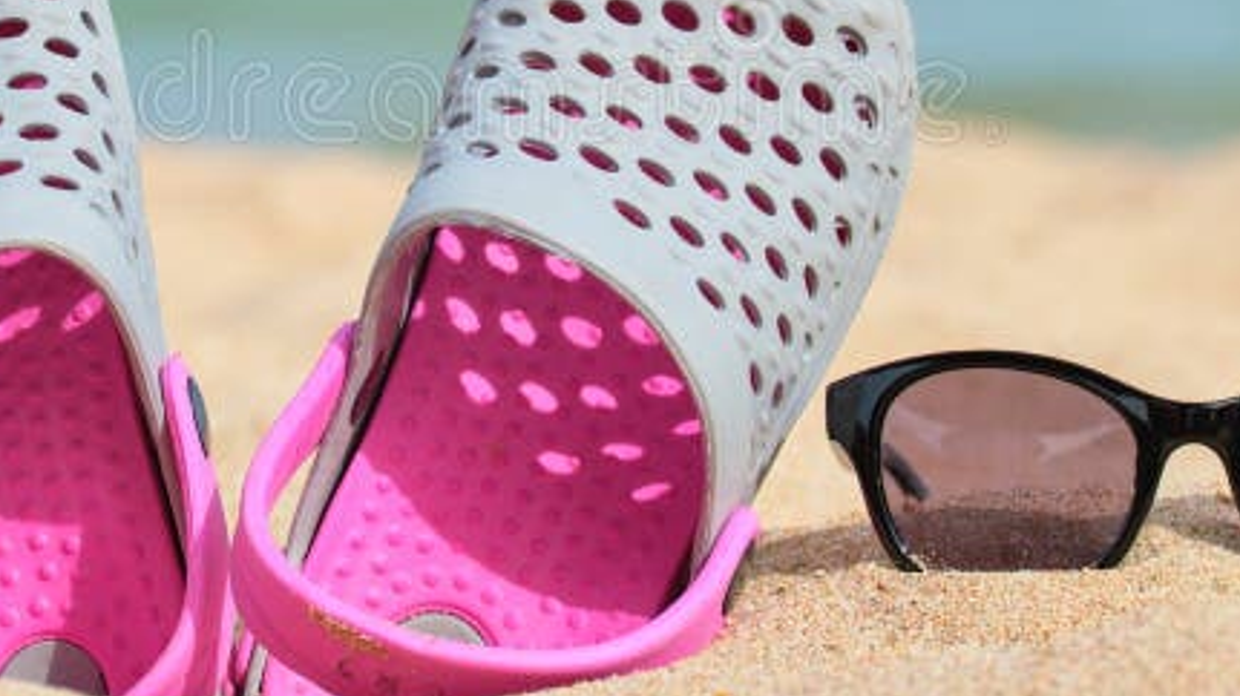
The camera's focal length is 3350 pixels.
I want to know how far the sunglasses frame at pixel 1204,429 is from the camera. Measure in metres. Digits only. 0.639
Depth estimate for the heel strap at pixel 409,654, please. Measure in metres. Digits only. 0.576
